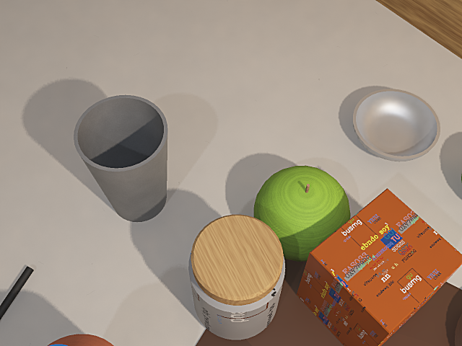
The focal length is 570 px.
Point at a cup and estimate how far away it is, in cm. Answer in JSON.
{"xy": [123, 145], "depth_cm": 50.5}
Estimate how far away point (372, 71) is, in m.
0.617
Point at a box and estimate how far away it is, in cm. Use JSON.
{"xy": [376, 272], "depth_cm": 39.7}
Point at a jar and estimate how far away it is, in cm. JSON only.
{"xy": [236, 276], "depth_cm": 39.0}
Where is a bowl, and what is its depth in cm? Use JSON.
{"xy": [395, 125], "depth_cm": 57.5}
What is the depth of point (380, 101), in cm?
57.8
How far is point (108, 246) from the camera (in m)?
0.509
